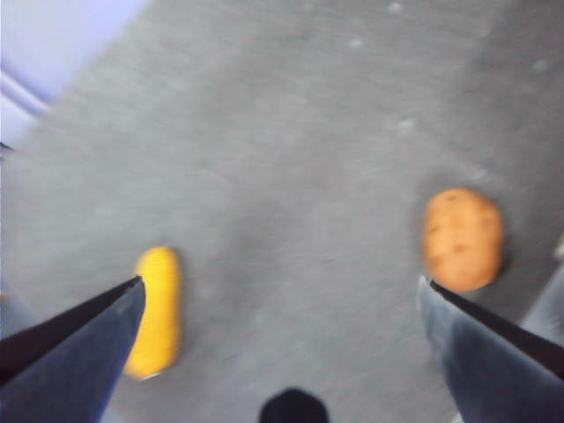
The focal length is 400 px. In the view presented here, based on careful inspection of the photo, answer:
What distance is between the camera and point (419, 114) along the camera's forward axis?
44.1cm

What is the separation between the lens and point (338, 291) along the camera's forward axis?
0.39m

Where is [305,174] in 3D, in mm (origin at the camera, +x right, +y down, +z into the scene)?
(19, -42, 456)

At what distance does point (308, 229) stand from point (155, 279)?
0.568 ft

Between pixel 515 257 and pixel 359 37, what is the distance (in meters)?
0.32

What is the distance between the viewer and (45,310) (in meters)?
0.49

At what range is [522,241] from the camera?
1.184 ft

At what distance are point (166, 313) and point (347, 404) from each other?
0.20 m

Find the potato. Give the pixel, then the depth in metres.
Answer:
(463, 239), 0.332 metres

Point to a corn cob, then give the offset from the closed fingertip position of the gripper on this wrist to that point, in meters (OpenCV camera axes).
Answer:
(157, 310), offset (-0.135, 0.077, 0.276)

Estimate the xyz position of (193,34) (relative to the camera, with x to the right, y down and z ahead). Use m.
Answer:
(-0.146, -0.269, 0.611)

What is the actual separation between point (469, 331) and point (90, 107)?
652mm

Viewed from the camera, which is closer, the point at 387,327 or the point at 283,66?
the point at 387,327

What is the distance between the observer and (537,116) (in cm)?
39.8

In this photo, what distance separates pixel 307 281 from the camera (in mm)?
406

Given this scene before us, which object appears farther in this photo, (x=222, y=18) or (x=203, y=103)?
(x=222, y=18)

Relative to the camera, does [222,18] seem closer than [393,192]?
No

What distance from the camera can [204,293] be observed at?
43.4 cm

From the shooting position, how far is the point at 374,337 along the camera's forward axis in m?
0.37
